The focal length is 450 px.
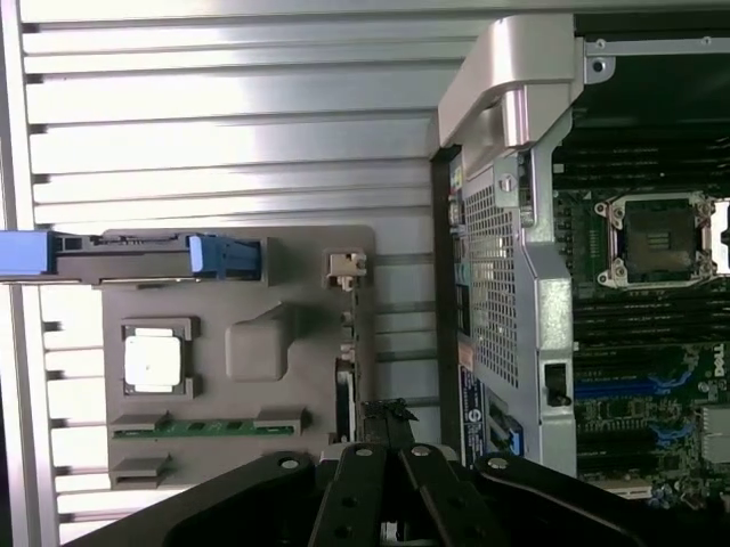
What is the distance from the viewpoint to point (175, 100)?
363 millimetres

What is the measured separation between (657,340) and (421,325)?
0.622ft

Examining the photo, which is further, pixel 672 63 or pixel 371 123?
pixel 371 123

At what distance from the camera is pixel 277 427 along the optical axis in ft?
1.13

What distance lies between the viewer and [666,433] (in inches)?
14.11

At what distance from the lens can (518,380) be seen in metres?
0.23

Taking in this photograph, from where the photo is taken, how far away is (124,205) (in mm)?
365

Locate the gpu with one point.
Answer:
(345,341)

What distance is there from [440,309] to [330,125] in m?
0.17

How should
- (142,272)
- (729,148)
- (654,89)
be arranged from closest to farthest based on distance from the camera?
(142,272) < (654,89) < (729,148)

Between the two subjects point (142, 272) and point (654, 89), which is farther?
point (654, 89)

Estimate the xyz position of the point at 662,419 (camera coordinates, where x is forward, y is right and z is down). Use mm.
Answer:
(362, 243, 115)

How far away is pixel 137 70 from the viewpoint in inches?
14.28

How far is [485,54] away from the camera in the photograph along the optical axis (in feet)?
0.69

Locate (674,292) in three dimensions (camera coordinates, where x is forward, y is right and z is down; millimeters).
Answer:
(357, 250, 11)

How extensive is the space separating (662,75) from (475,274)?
0.493 feet

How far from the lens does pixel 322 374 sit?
36.7cm

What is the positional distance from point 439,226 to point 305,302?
0.405 ft
